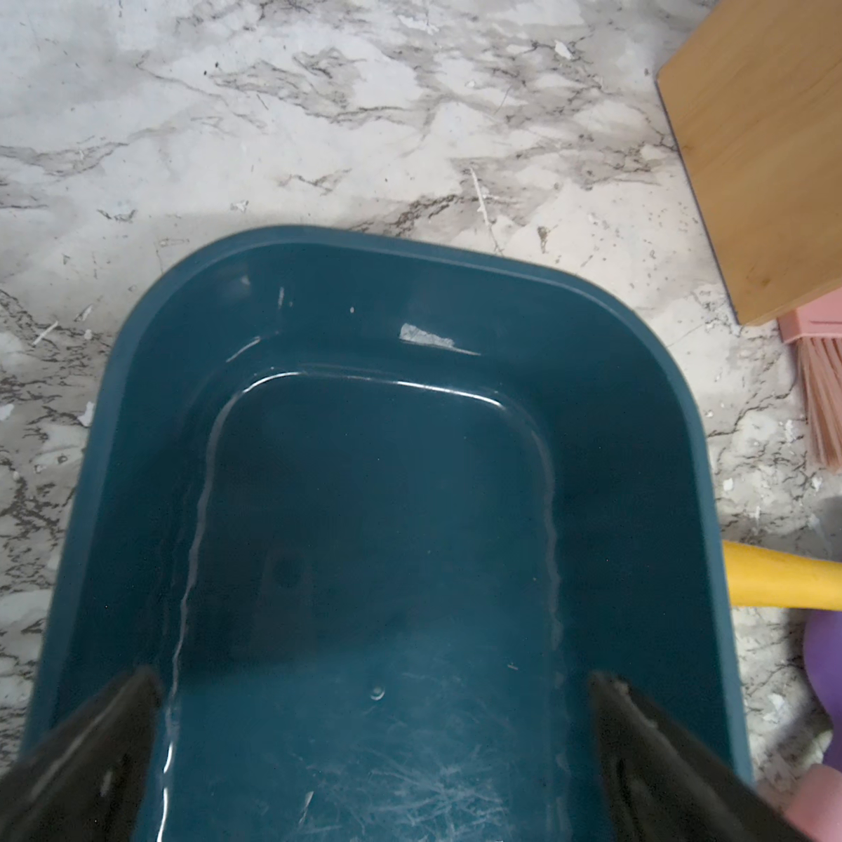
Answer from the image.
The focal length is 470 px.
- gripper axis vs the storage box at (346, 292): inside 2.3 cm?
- nope
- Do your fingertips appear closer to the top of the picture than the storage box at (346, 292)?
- Nope.
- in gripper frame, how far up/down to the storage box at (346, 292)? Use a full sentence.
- In the gripper's own frame, the vertical correction needed to align with the storage box at (346, 292) is 5.7 cm up.
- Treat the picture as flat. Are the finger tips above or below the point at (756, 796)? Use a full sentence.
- In the picture, the finger tips are above the point at (756, 796).
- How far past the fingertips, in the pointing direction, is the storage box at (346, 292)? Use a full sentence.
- The gripper's remaining advance to be level with the storage box at (346, 292) is 8.7 cm.
